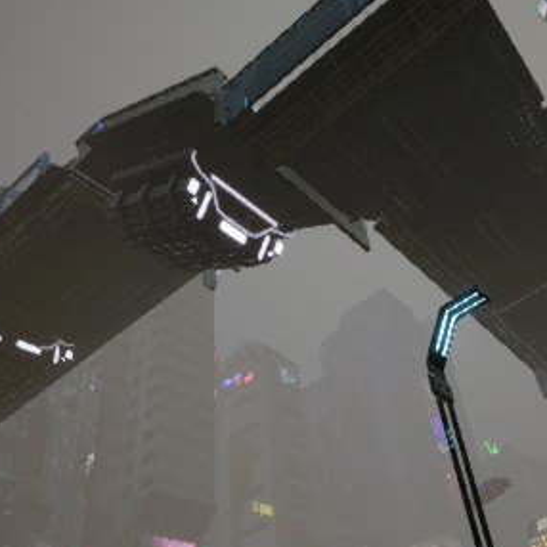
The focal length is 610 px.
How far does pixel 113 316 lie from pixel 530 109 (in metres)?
16.0

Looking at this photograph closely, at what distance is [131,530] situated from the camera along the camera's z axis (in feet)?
220

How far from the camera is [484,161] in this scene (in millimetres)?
15761

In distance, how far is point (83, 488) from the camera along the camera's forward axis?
68.1 meters

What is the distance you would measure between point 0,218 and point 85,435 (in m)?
55.7

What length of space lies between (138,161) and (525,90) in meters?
10.7

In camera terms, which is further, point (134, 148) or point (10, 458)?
point (10, 458)

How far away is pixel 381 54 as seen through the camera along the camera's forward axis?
13082 mm

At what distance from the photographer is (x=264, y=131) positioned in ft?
47.0

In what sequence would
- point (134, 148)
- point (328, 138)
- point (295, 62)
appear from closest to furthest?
point (295, 62) < point (328, 138) < point (134, 148)

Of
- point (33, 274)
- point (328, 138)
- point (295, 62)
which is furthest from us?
point (33, 274)

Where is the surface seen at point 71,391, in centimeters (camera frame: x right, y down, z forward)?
(-2190, 1375, 7447)

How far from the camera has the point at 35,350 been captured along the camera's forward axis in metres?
23.6

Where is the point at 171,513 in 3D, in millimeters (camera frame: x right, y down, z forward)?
(-10840, 26989, 69680)

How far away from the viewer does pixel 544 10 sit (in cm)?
5493

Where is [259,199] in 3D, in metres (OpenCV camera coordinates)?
(-0.23, -2.01, 18.05)

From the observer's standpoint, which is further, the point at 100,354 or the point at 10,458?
the point at 100,354

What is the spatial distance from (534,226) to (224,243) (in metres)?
9.05

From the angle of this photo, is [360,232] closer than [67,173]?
Yes

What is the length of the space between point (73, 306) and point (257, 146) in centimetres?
1172

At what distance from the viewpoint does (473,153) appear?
15591mm

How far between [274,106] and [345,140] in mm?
2195

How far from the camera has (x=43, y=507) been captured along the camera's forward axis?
6456 centimetres
